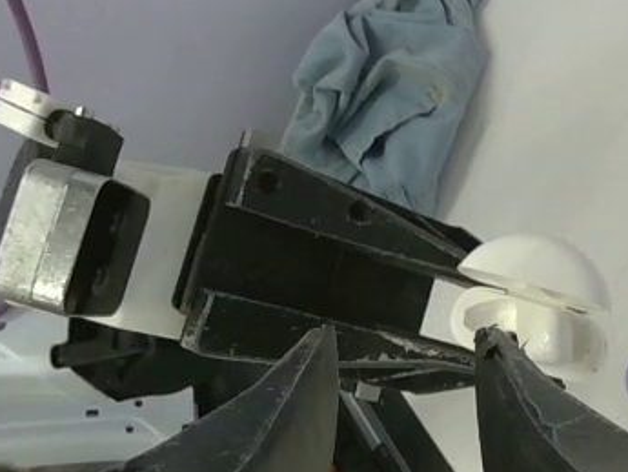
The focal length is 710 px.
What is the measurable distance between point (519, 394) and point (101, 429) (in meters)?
0.436

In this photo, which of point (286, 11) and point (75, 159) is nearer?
point (75, 159)

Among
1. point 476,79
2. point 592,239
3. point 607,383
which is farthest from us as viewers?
point 476,79

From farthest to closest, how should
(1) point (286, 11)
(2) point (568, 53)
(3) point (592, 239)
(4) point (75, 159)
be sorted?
(1) point (286, 11)
(2) point (568, 53)
(3) point (592, 239)
(4) point (75, 159)

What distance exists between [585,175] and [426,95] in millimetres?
159

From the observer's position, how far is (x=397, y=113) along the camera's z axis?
2.047 feet

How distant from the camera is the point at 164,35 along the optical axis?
26.79 inches

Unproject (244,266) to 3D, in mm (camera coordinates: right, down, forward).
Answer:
(-23, 11, 248)

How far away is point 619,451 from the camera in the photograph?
78 mm

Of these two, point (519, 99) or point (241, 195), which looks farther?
point (519, 99)

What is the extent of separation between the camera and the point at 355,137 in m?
0.662

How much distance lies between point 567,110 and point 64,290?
463 mm

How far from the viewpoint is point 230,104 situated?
750 millimetres

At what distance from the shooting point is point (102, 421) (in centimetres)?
48.7

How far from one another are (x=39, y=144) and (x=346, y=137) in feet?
1.554

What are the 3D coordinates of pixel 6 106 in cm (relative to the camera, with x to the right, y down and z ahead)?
(-9.1, -3.8, 22.8)

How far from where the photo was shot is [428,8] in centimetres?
65.9

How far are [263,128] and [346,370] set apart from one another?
567 millimetres

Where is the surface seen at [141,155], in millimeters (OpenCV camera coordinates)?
(-170, -80, 746)

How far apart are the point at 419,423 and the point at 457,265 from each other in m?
0.361

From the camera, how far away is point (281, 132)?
793 mm

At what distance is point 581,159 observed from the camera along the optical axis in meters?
0.536
